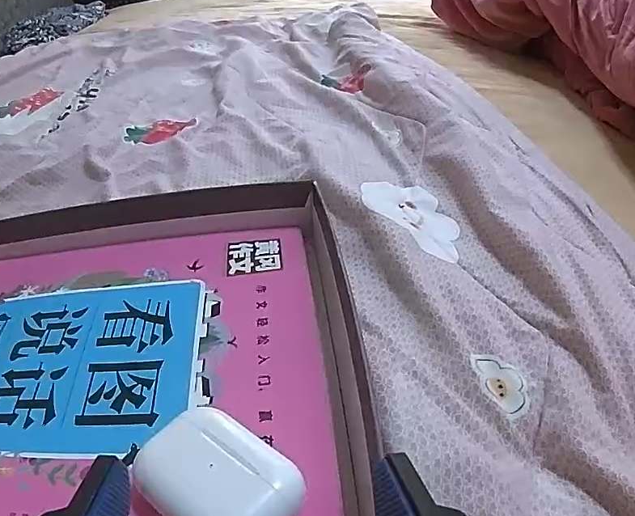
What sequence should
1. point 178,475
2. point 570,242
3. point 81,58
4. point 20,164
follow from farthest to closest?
point 81,58, point 20,164, point 570,242, point 178,475

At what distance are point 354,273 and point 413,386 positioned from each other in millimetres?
89

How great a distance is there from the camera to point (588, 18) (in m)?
0.575

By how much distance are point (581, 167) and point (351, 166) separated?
0.252 meters

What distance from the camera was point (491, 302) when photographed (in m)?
0.271

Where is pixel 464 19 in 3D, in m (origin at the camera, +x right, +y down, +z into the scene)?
(0.300, -0.481, 0.879)

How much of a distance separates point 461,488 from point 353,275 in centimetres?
14.0

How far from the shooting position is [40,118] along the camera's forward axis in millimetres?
530

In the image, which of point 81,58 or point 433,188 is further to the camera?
point 81,58

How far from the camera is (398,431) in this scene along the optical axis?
180 mm

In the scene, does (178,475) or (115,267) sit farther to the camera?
(115,267)

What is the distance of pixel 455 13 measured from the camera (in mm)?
901

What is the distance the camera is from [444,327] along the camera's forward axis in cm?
23.7

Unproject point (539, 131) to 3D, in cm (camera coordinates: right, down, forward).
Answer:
(25.6, -15.2, 52.2)

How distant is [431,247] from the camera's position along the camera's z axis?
0.308 meters

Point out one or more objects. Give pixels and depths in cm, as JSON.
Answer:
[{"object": "earbud case", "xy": [220, 482], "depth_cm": 14.7}]

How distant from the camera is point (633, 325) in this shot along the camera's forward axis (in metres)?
0.247

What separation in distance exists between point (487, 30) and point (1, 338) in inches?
35.89
